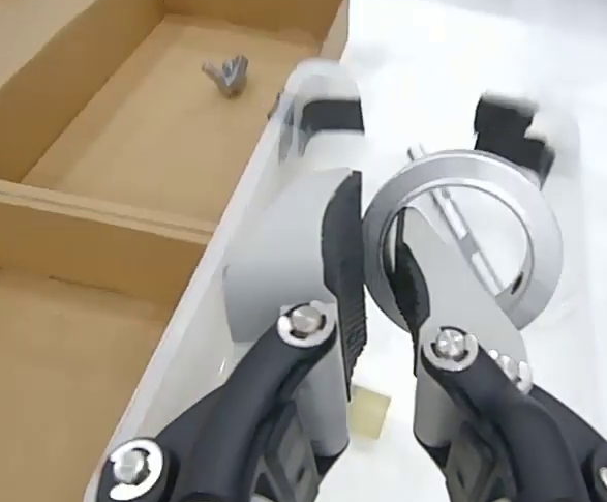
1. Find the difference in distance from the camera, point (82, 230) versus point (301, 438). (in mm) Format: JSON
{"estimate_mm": 223}
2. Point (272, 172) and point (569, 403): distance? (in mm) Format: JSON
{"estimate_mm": 242}
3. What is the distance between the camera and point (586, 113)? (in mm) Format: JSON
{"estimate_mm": 454}
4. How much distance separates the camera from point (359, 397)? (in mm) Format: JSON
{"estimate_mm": 306}
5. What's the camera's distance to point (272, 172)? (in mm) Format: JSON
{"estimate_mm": 327}
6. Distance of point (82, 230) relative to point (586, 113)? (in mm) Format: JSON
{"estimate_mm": 455}
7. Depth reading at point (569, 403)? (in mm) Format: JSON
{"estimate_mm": 299}
